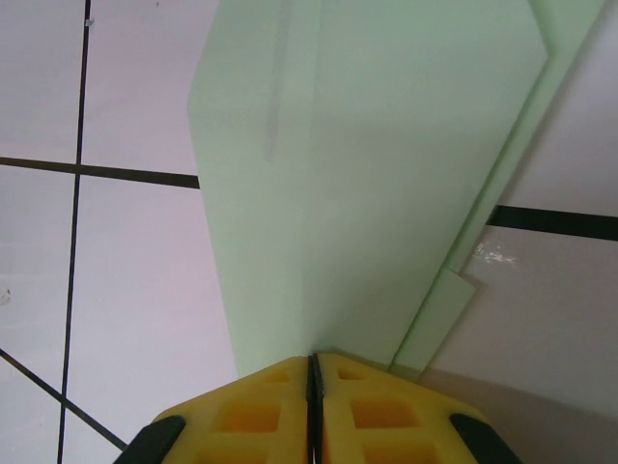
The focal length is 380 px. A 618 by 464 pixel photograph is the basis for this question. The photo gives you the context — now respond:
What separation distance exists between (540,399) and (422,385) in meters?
0.021

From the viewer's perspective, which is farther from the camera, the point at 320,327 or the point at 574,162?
the point at 320,327

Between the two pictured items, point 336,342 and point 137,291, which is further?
point 137,291

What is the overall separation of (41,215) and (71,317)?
0.168ft

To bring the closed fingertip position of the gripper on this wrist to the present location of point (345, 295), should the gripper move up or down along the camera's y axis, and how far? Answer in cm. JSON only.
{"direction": "up", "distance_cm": 2.1}

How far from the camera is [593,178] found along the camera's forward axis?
65mm

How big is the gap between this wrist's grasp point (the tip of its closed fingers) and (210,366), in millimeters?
39

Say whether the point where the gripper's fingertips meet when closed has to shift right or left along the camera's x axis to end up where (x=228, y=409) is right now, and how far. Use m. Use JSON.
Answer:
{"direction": "left", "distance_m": 0.017}

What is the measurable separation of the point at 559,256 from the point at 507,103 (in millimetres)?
29

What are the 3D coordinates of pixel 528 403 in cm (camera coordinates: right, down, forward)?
(4.1, 3.1, 7.0)

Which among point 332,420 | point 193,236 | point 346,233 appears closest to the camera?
point 332,420

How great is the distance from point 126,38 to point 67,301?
0.109 meters

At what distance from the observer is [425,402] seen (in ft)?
0.218

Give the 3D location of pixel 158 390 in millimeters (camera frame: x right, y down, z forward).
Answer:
(-51, 52, 129)

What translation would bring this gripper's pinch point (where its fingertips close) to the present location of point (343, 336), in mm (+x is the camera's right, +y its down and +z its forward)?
(6, -11, -4)

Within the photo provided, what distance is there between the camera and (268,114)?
100 millimetres

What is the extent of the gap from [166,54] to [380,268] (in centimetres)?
9.9

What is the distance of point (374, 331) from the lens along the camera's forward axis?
85 millimetres

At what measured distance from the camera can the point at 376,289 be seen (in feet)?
0.278

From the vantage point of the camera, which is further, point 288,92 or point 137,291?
point 137,291

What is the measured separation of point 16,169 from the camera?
186 mm

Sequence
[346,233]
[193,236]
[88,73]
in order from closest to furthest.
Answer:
[346,233]
[193,236]
[88,73]

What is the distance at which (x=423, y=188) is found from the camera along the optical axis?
3.11 inches

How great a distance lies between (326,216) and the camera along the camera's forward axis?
0.300ft

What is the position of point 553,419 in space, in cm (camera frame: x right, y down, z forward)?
(4.4, 3.3, 6.8)

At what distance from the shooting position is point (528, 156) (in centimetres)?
7.0

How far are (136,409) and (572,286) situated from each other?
0.139 meters
